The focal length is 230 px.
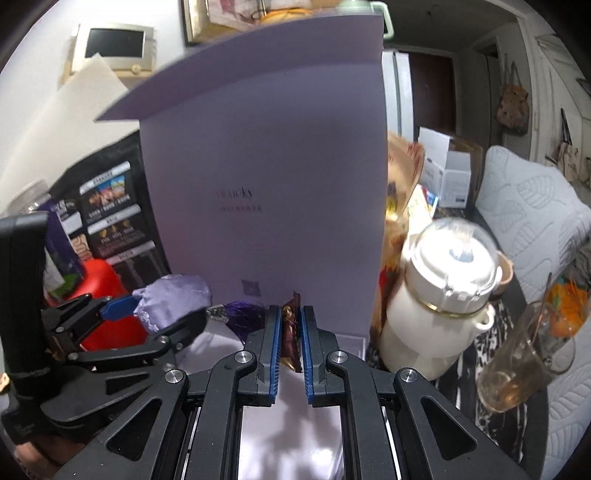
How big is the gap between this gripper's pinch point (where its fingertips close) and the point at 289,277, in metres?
0.06

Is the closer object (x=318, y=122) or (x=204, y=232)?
(x=318, y=122)

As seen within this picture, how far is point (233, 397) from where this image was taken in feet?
0.19

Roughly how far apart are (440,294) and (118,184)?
1.086 feet

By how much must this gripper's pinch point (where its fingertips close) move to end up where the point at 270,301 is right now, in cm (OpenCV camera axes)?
(-2.0, 1.0, 8.0)

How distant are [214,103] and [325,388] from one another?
181mm

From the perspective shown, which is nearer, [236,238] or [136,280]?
[236,238]

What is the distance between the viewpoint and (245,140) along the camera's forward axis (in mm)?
143

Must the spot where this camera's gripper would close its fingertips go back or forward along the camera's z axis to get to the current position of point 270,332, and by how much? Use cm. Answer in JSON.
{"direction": "back", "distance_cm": 3.3}

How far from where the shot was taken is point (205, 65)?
0.328 ft

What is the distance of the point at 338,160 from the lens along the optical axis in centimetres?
13.3

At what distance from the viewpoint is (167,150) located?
6.55 inches

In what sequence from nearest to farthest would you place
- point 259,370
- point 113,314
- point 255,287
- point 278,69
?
1. point 259,370
2. point 278,69
3. point 113,314
4. point 255,287

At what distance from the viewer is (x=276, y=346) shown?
0.285ft

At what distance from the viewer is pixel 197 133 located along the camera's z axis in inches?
5.92

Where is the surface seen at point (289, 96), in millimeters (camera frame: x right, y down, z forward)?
(-1, -98, 120)

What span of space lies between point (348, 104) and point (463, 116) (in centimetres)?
366.3

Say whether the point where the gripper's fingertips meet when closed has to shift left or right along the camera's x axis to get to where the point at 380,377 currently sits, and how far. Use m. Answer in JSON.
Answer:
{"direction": "right", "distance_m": 0.031}

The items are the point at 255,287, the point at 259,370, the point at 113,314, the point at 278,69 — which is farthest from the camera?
the point at 255,287

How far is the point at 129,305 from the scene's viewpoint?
154mm

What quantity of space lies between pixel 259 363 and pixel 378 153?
12.9cm

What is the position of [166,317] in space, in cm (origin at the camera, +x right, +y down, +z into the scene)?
(-9.5, 5.0, 15.0)

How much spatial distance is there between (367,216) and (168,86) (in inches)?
6.78

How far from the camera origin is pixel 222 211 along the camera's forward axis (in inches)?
7.03

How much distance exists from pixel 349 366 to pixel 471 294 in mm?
109

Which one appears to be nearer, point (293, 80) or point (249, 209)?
point (293, 80)

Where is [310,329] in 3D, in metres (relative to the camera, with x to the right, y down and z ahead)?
(0.009, 0.034, 0.095)
